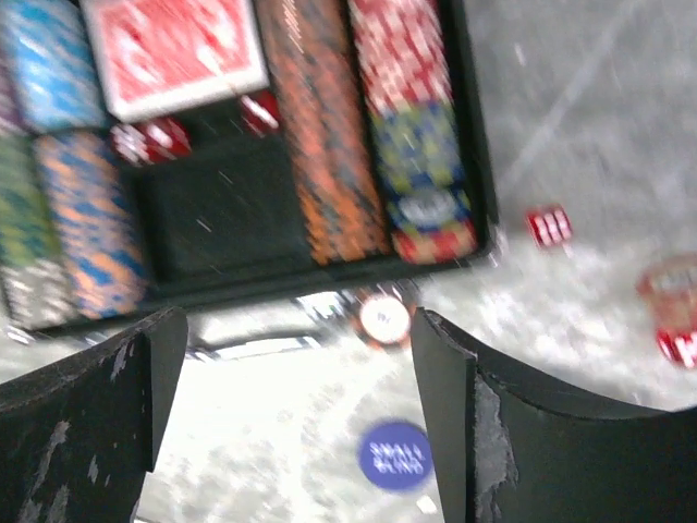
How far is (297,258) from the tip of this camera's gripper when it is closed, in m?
0.127

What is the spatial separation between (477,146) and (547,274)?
9.0cm

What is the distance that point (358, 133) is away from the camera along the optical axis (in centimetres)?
23.4

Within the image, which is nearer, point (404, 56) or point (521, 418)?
point (521, 418)

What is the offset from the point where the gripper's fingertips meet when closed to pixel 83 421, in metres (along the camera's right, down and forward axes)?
(-0.033, 0.011, -0.065)

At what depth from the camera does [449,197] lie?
234 millimetres

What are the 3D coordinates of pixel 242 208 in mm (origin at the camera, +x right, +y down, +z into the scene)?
(-64, -32, 279)

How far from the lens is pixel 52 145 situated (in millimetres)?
244

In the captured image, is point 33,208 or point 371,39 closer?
point 371,39

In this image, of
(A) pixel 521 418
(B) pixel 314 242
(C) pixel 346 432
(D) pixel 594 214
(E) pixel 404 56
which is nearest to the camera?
(A) pixel 521 418

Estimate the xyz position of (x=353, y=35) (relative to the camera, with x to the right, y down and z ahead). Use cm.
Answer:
(0.2, -11.1, 23.2)

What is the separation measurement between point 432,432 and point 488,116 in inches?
7.60

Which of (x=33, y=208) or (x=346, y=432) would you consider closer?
(x=33, y=208)

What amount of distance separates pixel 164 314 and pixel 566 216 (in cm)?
22.4

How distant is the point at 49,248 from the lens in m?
0.263

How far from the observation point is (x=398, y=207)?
23.9 cm

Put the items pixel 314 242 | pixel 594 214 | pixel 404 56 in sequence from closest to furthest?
1. pixel 404 56
2. pixel 314 242
3. pixel 594 214

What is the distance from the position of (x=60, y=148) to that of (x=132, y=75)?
56 mm

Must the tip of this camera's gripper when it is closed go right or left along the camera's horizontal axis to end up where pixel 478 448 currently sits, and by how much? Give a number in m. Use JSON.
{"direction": "right", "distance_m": 0.041}

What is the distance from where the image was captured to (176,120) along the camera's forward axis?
259 mm

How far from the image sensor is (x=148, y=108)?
257 millimetres

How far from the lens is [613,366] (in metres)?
0.280

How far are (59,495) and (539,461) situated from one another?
0.076 m

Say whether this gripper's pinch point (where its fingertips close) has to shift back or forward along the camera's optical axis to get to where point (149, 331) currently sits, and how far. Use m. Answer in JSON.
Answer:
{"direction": "back", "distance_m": 0.031}

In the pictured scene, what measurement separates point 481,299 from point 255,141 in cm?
15.8

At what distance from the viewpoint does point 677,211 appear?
26.2 cm

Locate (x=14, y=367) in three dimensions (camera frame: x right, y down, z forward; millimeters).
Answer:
(-243, 77, 326)
